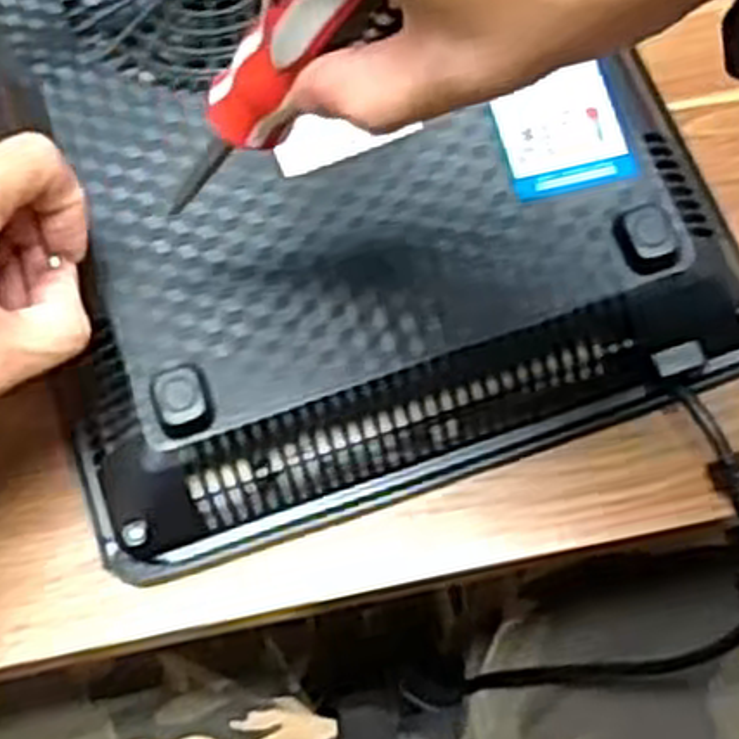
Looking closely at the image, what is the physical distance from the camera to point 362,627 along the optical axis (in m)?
1.00

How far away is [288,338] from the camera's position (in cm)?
45.8

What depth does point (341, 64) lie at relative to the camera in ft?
0.89

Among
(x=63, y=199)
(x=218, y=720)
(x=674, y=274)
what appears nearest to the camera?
(x=63, y=199)

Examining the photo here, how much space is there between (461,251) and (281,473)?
0.346 feet

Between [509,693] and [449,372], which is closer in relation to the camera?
[449,372]

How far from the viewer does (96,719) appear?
0.64 m

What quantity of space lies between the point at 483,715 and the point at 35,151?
42.9 centimetres

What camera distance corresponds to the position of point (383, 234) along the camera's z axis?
0.47 m

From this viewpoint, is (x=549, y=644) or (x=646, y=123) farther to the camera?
(x=549, y=644)

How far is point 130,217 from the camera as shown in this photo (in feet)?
1.55

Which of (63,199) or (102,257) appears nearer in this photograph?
(63,199)

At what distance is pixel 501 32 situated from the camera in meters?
0.23

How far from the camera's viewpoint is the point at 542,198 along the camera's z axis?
0.47 metres

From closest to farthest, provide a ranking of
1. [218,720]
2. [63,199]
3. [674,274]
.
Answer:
[63,199], [674,274], [218,720]

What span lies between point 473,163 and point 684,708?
314mm

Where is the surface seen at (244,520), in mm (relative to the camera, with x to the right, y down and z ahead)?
(-46, 56, 473)

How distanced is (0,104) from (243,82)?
0.24m

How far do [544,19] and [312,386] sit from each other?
9.52 inches

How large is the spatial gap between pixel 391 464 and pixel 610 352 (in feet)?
0.30

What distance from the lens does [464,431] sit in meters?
0.48

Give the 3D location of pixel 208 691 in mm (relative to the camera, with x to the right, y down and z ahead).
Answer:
(-83, 164, 658)

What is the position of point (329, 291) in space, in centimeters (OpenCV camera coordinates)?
(-1.5, -2.9, 46.5)
